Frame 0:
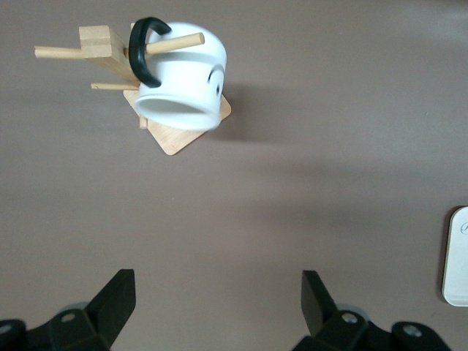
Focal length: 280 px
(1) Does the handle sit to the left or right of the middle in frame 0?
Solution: left
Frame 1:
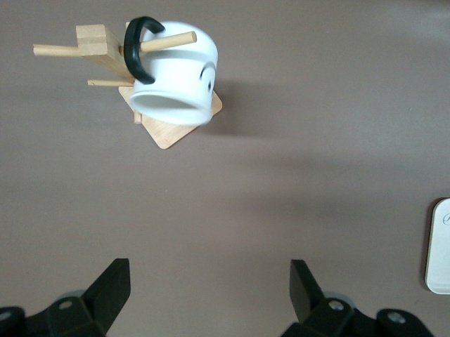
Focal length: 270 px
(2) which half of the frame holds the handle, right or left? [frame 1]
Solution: left
